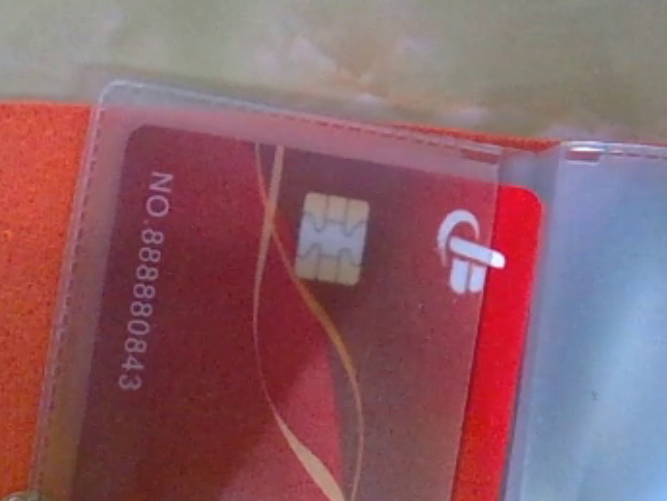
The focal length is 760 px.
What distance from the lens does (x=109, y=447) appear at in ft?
0.31

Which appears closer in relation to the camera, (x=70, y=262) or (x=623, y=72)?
(x=70, y=262)

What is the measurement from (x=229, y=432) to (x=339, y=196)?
1.33 inches

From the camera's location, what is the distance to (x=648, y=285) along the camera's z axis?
4.10 inches

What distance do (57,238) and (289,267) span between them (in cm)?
2.9

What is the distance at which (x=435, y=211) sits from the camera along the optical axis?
0.10 metres

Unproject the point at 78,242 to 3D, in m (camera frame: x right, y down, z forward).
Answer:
(-0.032, -0.001, 0.095)

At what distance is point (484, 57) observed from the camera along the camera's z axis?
0.381 feet

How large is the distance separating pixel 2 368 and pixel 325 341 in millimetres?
40

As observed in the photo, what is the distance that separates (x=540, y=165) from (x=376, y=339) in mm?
34

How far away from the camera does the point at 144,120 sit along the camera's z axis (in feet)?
0.33

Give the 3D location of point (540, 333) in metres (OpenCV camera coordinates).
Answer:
(0.029, 0.012, 0.104)

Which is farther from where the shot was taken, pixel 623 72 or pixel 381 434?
pixel 623 72

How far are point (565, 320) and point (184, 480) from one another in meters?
0.06

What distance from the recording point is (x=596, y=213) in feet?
0.34

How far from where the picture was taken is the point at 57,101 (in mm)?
99

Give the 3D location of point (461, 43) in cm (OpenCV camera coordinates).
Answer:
(1.9, -3.1, 11.6)

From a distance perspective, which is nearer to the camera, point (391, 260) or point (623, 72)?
point (391, 260)

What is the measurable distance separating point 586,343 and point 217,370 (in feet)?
0.17

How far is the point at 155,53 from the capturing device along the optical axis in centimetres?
10.3

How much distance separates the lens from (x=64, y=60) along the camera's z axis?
100 mm
